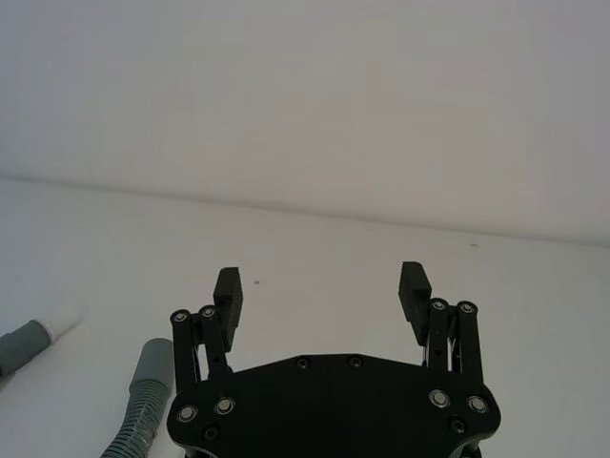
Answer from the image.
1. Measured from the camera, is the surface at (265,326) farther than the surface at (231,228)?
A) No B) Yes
A) No
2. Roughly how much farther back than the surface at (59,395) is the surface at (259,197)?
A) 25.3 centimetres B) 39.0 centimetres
A) 25.3 centimetres
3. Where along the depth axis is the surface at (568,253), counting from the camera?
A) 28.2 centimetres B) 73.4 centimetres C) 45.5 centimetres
C) 45.5 centimetres
